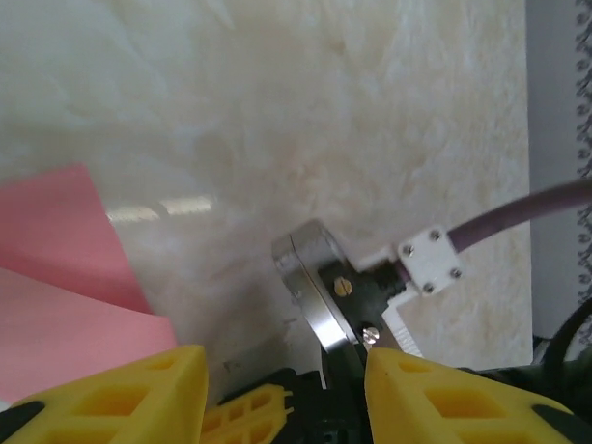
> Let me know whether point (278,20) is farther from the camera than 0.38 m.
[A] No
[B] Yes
A
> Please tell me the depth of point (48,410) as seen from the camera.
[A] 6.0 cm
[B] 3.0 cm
A
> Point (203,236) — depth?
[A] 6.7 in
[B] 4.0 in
A
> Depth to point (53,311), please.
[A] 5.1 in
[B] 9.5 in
A
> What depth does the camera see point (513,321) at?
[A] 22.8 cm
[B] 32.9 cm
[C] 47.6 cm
C
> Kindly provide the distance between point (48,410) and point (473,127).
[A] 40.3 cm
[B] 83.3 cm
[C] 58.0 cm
A
